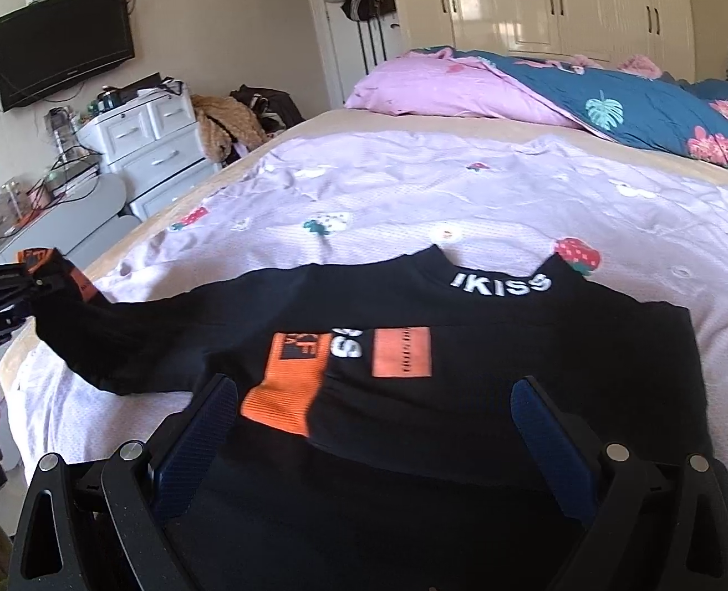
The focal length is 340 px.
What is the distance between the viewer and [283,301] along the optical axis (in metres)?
0.311

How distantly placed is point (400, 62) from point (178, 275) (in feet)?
3.810

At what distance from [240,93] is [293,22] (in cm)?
122.7

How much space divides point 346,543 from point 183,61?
2314 millimetres

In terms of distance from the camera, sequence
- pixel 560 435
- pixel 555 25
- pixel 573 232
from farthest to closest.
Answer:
pixel 555 25
pixel 573 232
pixel 560 435

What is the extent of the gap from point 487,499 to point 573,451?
0.115 metres

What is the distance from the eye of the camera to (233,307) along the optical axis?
0.313 meters

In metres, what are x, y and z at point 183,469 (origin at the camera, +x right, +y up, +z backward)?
(-0.048, -0.046, -0.071)

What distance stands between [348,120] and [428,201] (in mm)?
819

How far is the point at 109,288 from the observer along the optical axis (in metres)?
0.406

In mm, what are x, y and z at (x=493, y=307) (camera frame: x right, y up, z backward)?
(107, -11, -269)

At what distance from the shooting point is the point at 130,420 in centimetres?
22.8

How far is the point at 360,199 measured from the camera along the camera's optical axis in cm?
47.3

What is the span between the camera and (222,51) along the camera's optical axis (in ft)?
5.681

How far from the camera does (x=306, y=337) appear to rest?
0.888ft

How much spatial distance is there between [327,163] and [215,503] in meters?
0.592

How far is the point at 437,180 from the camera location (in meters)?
0.481

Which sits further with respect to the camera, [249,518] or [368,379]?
[368,379]

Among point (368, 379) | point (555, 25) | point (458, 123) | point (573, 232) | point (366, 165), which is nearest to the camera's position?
point (368, 379)

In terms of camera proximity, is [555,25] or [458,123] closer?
[458,123]

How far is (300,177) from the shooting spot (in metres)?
0.591

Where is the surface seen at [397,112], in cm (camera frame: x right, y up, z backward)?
(11.5, 65.1, -108.0)
